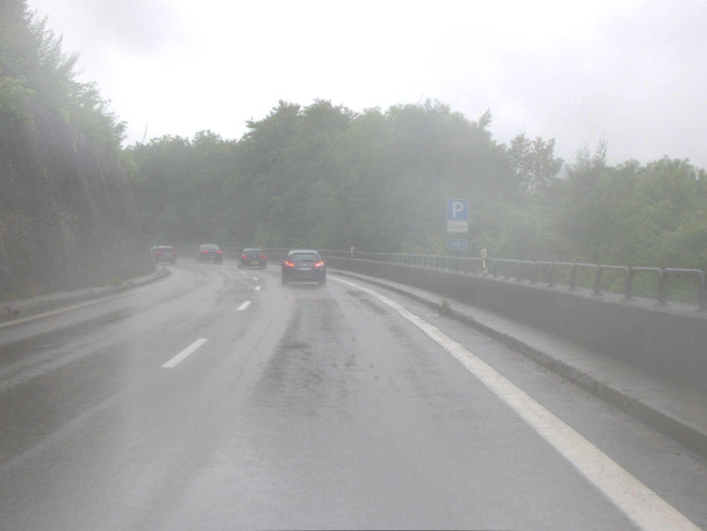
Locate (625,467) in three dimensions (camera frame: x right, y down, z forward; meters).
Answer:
(1.91, 1.40, 10.58)

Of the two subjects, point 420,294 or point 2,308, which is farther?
point 420,294

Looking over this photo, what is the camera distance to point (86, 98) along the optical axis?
56721mm

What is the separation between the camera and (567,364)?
60.2 feet

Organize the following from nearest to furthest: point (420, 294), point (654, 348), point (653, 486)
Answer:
1. point (653, 486)
2. point (654, 348)
3. point (420, 294)

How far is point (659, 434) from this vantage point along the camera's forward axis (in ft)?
40.5

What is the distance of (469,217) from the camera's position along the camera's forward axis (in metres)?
42.6

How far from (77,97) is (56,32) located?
2.44 m

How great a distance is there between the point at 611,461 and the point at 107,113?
57750mm

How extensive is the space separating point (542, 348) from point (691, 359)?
19.5 feet

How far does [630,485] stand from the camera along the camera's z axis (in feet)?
31.6

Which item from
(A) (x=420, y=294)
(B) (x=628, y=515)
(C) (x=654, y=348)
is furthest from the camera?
(A) (x=420, y=294)

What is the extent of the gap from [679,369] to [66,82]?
42588 mm

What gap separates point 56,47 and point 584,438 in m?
46.3

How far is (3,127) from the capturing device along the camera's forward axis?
40146 mm

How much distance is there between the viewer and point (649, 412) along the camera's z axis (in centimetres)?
1328

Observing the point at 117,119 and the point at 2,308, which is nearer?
the point at 2,308

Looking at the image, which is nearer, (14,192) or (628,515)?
(628,515)

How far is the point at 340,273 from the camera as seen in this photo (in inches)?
2373

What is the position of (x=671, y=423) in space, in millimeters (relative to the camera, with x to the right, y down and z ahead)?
(2580, 1274, 12251)

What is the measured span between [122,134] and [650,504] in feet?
224

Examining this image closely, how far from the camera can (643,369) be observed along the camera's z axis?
16.8 meters

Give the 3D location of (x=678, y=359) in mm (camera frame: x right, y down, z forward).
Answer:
(3341, 955, 15531)
